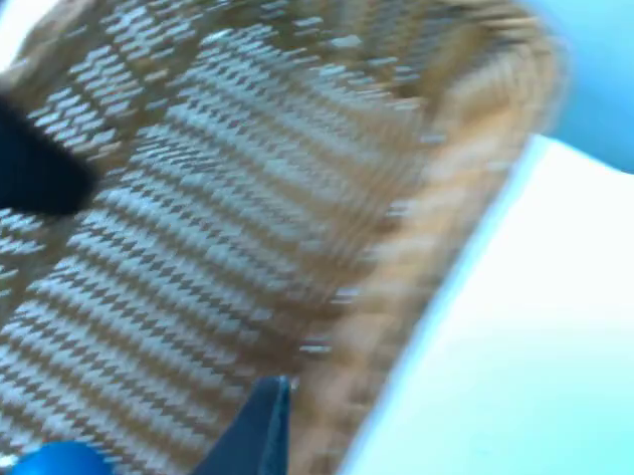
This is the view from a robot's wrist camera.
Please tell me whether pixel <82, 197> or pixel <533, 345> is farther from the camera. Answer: Pixel <533, 345>.
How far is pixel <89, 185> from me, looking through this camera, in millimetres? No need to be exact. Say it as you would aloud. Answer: Two hundred seventy millimetres.
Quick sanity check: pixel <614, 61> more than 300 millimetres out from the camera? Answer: Yes.
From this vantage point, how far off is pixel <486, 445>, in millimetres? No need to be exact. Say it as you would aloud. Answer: Four hundred twenty-two millimetres.
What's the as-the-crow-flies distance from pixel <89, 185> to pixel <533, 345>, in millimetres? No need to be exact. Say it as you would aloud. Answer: Three hundred thirty millimetres.
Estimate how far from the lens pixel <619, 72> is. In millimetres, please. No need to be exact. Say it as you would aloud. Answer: Five hundred two millimetres.
